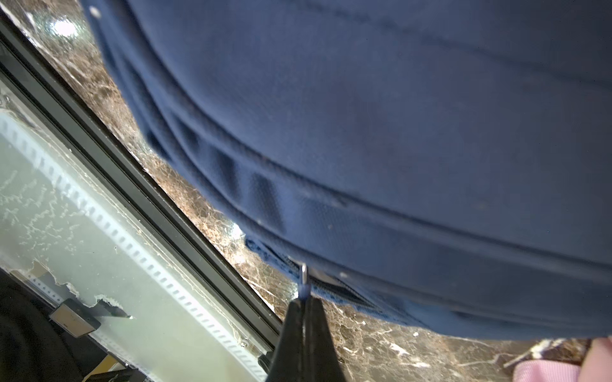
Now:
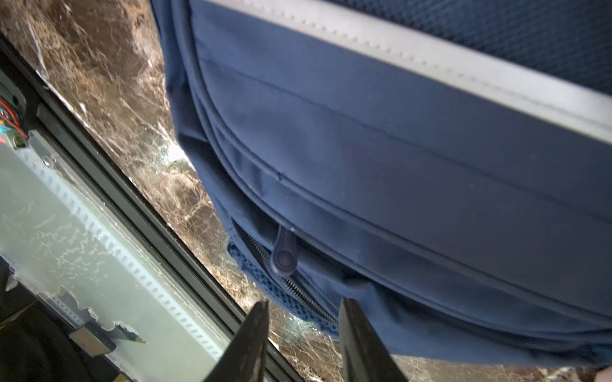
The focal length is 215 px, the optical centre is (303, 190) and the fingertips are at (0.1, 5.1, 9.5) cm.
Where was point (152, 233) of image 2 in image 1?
[129, 184]
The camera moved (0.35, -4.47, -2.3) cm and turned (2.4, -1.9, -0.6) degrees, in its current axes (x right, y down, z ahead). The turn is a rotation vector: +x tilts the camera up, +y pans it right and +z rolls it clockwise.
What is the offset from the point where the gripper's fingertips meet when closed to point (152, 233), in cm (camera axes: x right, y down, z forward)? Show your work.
Same point in image 1: (129, 184)
Lens distortion: small, but non-square pixels can throw off triangulation
Depth ≈ 24.1 cm
Right of the camera ≈ -17.0 cm
Down from the camera ≈ 4.5 cm
Offset = (right, down, depth) − fingertips = (-17.0, 4.5, 24.1) − (0.1, 5.1, 9.5) = (-17.1, -0.6, 14.6) cm
Between the fingers? no
